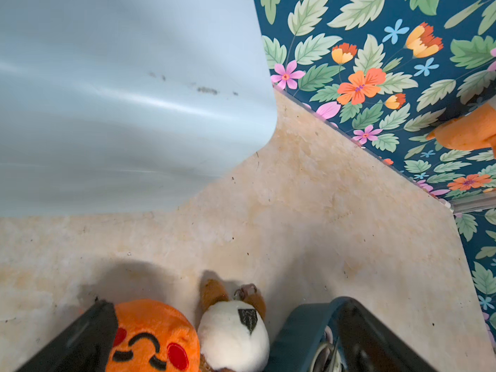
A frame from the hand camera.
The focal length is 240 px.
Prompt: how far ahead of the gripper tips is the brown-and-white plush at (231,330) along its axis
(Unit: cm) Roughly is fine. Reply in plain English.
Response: It's 6 centimetres.

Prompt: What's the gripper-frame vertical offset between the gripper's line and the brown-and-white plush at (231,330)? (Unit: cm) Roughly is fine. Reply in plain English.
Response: I'd say 11 centimetres down.

